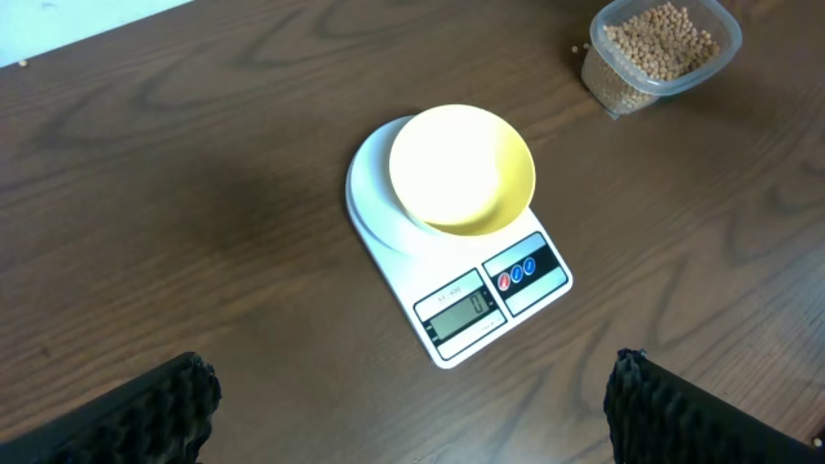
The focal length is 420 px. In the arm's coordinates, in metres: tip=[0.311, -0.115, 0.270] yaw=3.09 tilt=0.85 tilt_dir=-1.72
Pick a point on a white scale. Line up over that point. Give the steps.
White scale: at (471, 284)
Going straight down, the gripper lands at: (376, 395)
Error right in the image ≈ 0.078 m
Error up in the image ≈ 0.091 m
Image right, in the arm's axes = (cos(yaw), sin(yaw)) = (cos(3.09), sin(3.09)) = (-0.999, 0.052)
Image up, in the arm's axes = (-sin(yaw), cos(yaw)) = (-0.052, -0.999)
Move = error right × image right + error up × image up = 0.078 × (-0.999, 0.052) + 0.091 × (-0.052, -0.999) = (-0.083, -0.087) m
New position = tip + move = (0.311, -0.115) + (-0.083, -0.087) = (0.228, -0.202) m
Length of the move = √((-0.083)² + (-0.087)²) = 0.120 m
Lined up already (within 0.02 m)? 0.120 ≥ 0.02, so no
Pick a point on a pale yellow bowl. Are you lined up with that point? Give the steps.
Pale yellow bowl: at (462, 169)
Going straight down, the gripper lands at: (376, 395)
Error right in the image ≈ 0.069 m
Error up in the image ≈ 0.193 m
Image right, in the arm's axes = (cos(yaw), sin(yaw)) = (cos(3.09), sin(3.09)) = (-0.999, 0.052)
Image up, in the arm's axes = (-sin(yaw), cos(yaw)) = (-0.052, -0.999)
Move = error right × image right + error up × image up = 0.069 × (-0.999, 0.052) + 0.193 × (-0.052, -0.999) = (-0.079, -0.189) m
New position = tip + move = (0.311, -0.115) + (-0.079, -0.189) = (0.232, -0.304) m
Length of the move = √((-0.079)² + (-0.189)²) = 0.205 m
Lined up (within 0.02 m)? 0.205 ≥ 0.02, so no
